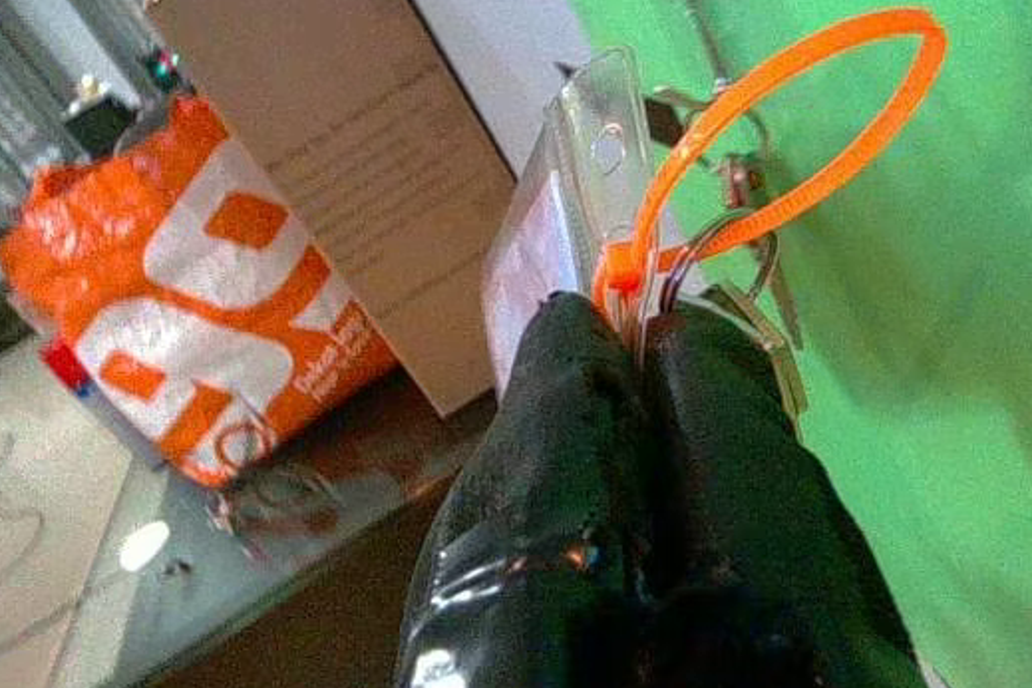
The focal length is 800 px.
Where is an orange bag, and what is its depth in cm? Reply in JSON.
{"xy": [189, 289], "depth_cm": 72.1}
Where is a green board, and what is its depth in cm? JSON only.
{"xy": [993, 287], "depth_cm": 12.2}
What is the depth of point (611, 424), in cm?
7.0
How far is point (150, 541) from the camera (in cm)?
80.0
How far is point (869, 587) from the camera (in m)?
0.064
